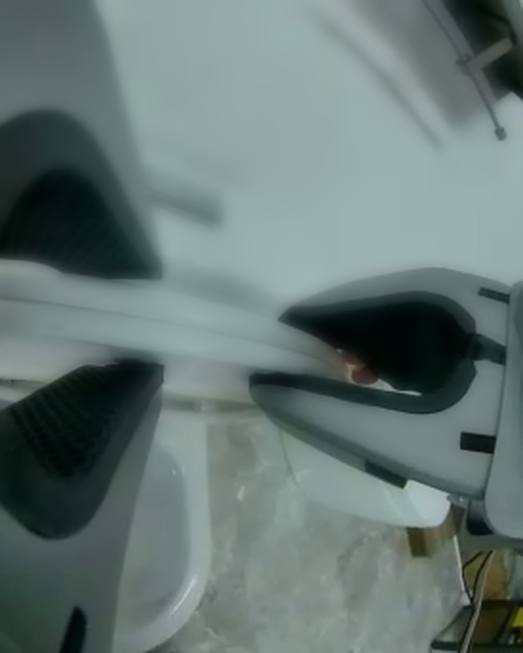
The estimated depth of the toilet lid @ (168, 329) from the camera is 113 mm.
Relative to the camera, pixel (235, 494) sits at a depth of 881 mm.
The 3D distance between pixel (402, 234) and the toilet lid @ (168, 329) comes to 621 mm.
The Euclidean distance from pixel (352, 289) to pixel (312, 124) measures 360 mm.
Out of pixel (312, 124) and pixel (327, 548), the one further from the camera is pixel (327, 548).
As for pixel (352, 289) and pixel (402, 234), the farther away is pixel (402, 234).
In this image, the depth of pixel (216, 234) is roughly 271 mm.
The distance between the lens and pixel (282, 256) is 315 mm.
